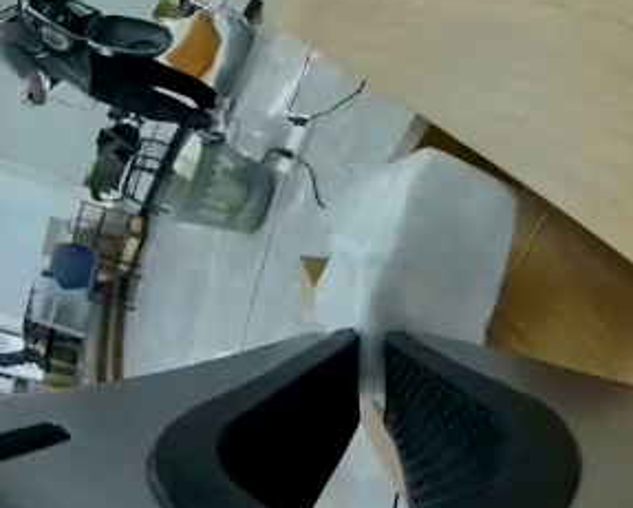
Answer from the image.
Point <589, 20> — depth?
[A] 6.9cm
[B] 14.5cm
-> [A]
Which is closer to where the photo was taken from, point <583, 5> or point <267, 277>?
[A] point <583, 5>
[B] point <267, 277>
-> [A]
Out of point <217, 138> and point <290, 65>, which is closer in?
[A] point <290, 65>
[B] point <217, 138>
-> [B]
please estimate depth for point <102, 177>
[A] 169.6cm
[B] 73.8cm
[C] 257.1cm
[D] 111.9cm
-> [C]
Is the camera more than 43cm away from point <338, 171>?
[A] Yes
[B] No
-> [A]
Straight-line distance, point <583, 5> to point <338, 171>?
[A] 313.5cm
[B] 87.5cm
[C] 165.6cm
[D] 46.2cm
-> [B]
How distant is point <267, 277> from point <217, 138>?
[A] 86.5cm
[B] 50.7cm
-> [B]
